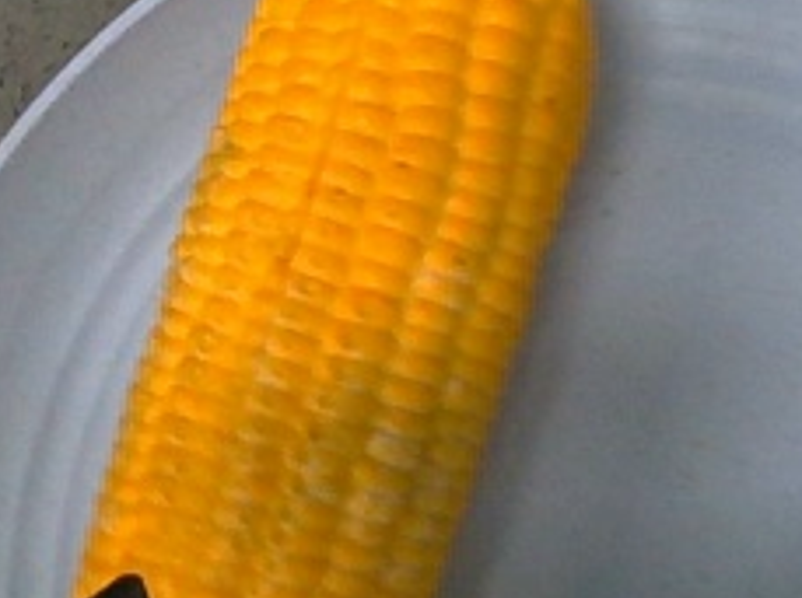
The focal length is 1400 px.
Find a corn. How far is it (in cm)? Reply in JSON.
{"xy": [348, 428], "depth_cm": 17.3}
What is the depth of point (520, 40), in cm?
18.4
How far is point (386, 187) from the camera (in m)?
0.176
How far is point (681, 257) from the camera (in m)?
0.210
